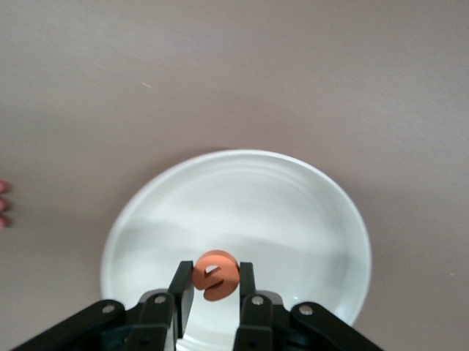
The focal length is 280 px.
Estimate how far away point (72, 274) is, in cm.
22.4
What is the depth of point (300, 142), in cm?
21.8
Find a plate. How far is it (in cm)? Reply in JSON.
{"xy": [261, 206], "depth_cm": 21.9}
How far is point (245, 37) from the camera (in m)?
0.199
